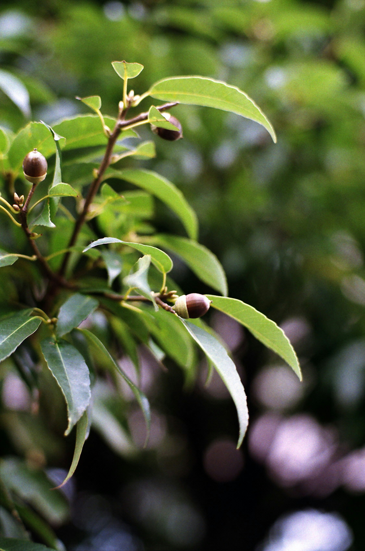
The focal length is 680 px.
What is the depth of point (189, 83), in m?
0.360
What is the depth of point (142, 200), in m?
0.445
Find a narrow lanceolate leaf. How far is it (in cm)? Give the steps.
Pixel: (210, 97)
Edge pixels: (156, 82), (269, 121)
Span in pixels = √((269 - 156)² + (121 - 82)²) = 120 px
Actual span ≈ 6.3 cm
Distance = focal length × actual span / span in pixels = 680 × 6.3 / 120 = 35.7 cm
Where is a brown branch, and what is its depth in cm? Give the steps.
Pixel: (103, 169)
Edge pixels: (58, 273), (167, 103)
Span in pixels = √((167 - 58)² + (273 - 103)²) = 202 px
Actual span ≈ 11.1 cm
Distance = focal length × actual span / span in pixels = 680 × 11.1 / 202 = 37.4 cm
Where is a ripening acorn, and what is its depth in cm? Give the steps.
Pixel: (191, 305)
Edge pixels: (172, 307), (211, 302)
Span in pixels = √((211 - 172)² + (307 - 302)²) = 39 px
Actual span ≈ 1.9 cm
Distance = focal length × actual span / span in pixels = 680 × 1.9 / 39 = 33.1 cm
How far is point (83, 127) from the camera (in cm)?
39.2
